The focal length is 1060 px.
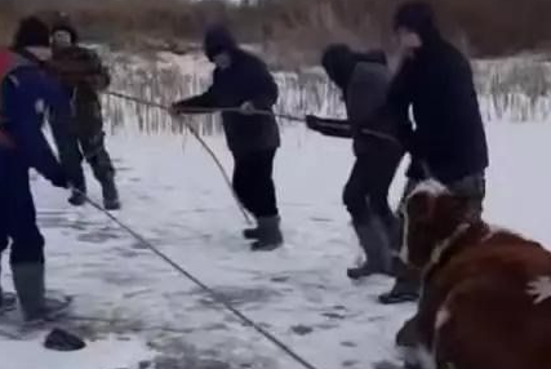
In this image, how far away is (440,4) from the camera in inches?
1113

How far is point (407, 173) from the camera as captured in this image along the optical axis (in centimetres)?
631

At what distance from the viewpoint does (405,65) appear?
232 inches

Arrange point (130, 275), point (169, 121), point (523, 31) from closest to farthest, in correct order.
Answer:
point (130, 275)
point (169, 121)
point (523, 31)

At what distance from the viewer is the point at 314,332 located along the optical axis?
224 inches

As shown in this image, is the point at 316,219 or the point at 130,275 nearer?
the point at 130,275

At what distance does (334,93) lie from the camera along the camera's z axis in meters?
16.9

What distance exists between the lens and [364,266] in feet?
22.7

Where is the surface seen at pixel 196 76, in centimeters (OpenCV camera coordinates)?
(-144, -197, 1959)

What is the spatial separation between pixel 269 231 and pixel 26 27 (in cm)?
252

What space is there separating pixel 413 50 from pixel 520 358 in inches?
93.1

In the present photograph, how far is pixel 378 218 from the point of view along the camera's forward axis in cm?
689

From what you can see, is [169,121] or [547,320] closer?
[547,320]

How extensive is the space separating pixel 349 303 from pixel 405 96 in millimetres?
1283

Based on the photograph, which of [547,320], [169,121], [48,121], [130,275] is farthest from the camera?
[169,121]

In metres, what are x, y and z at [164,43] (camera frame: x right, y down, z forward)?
(-2.70, -3.44, 26.05)

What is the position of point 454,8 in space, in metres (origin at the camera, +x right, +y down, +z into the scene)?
(4.74, -4.64, 28.15)

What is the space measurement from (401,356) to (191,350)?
3.48ft

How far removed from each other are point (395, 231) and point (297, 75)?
13860 millimetres

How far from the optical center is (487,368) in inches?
159

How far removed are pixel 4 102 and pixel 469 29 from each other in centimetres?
2335

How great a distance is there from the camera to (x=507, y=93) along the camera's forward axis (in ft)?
54.3
